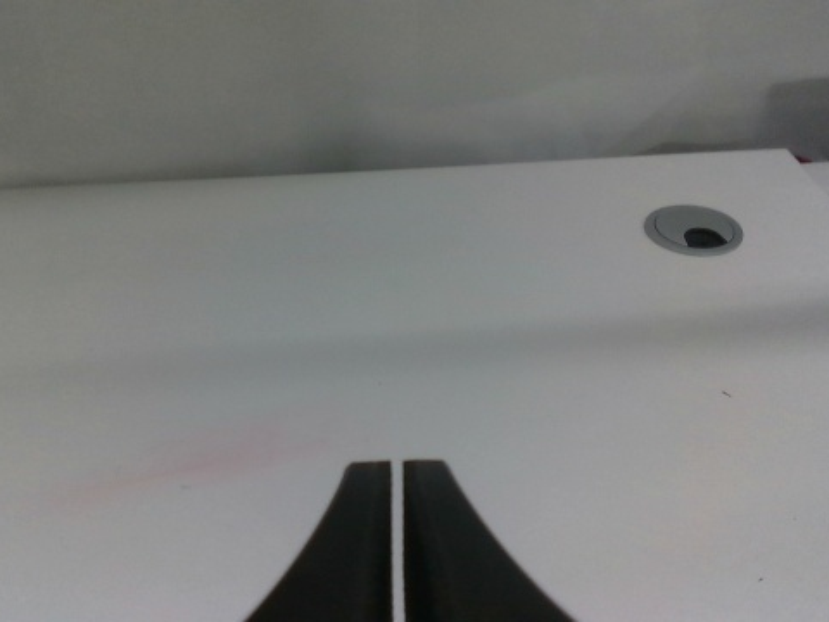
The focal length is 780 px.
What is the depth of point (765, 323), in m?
0.413
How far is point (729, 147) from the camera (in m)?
0.620
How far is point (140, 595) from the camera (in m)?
0.302
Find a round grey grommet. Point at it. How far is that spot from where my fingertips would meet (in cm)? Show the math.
Where the fingertips would meet: at (407, 525), depth ≈ 11.9 cm
Round grey grommet: at (691, 230), depth ≈ 48.4 cm
Ahead = object depth - fingertip depth = 48.4 - 11.9 = 36.5 cm
Right of the fingertips ≈ 19.8 cm
Down from the fingertips ≈ -8.4 cm
Total distance = √(ahead² + right² + down²) = √(36.5² + 19.8² + (-8.4)²) = 42.4 cm
